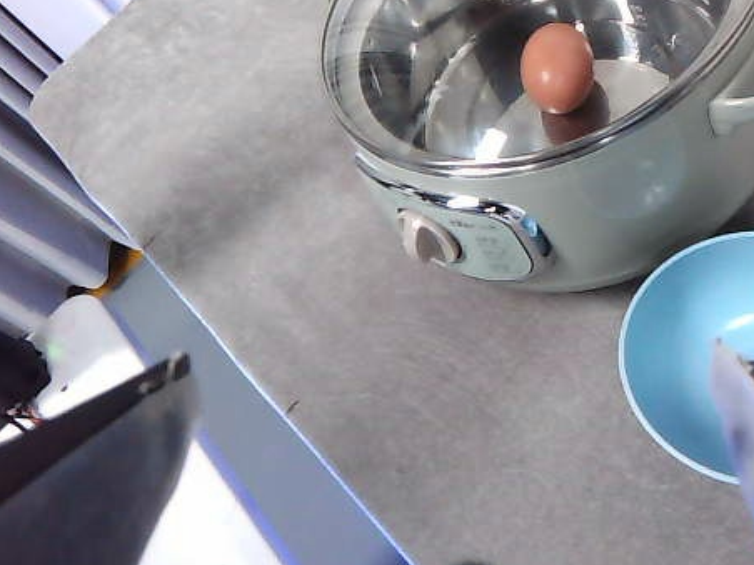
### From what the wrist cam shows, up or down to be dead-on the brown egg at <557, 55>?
It has to go up to point at the brown egg at <557, 55>.

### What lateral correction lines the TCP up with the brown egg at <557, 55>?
From here, 5.4 cm to the right.

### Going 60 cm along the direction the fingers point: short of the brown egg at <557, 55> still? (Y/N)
N

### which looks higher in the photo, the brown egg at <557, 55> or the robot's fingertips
In the photo, the brown egg at <557, 55> appears higher than the robot's fingertips.

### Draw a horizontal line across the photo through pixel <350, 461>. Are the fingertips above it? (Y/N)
Y.

